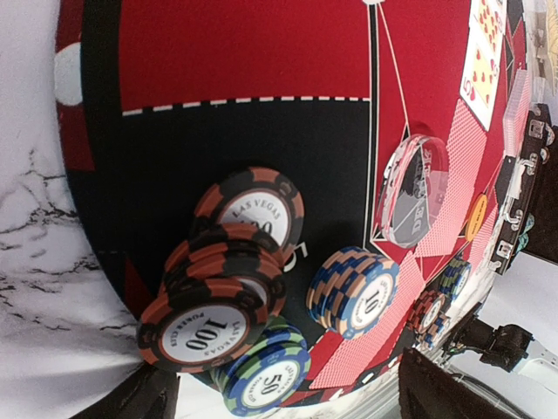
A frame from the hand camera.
gripper tip distance to the card at (481, 69) (mm):
231
